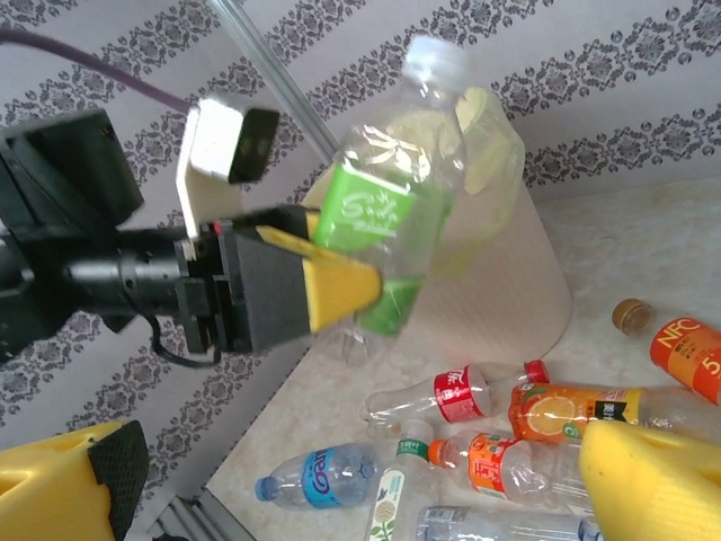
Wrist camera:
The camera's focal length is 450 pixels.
[request] Would you say the orange NFC bottle at (684, 346) is closer to the viewer than the white cap at (439, 62), or farther from the viewer?
[reply] farther
[request] With the white cap at (439, 62) as the fixed target, is the orange juice bottle at (554, 414) moved down or up in the image?
[reply] up
[request] If you start at the white cap at (439, 62) and move toward the orange NFC bottle at (684, 346) in the picture, do you go down or up?
[reply] down
[request] To get the white cap at (439, 62) over to the orange juice bottle at (554, 414), would it have to move closer to the camera or farther from the camera?
[reply] farther
[request] The orange NFC bottle at (684, 346): which way does the orange juice bottle at (554, 414) have to move to get there, right or left?
[reply] right
[request] The white cap at (439, 62) doesn't move. Which way, right or left, does the orange juice bottle at (554, 414) need to travel in the image to reach it?
[reply] left
[request] is the white cap at (439, 62) more than 3 centimeters across
Return a boolean.
[reply] False
